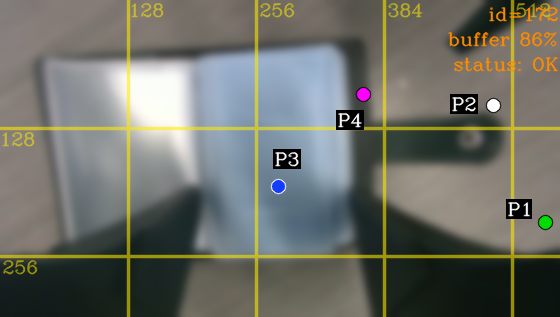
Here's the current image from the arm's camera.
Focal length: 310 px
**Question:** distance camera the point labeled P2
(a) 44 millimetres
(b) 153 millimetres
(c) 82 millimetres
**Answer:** b

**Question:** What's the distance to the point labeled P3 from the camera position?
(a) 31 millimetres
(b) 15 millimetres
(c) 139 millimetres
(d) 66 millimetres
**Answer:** c

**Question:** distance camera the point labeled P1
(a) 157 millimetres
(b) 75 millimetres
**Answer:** a

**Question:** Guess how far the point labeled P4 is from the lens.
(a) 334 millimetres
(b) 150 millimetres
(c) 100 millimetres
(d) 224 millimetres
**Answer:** b

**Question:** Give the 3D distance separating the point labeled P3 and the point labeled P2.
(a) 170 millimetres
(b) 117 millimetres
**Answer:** b

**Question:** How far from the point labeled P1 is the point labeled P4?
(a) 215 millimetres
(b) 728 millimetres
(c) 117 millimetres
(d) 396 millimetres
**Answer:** c

